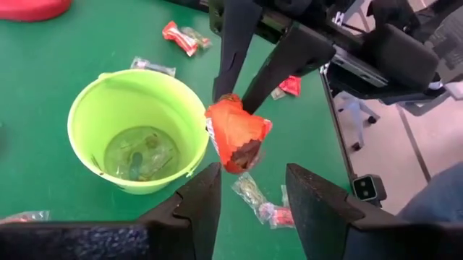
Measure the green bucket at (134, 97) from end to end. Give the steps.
Real span ≈ 14.6 cm
Opposite edges: (80, 93), (198, 163)
Span in the image = √((198 − 80)² + (163 − 93)²) = 137 px
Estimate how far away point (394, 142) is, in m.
1.92
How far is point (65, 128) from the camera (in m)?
0.34
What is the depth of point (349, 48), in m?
0.14
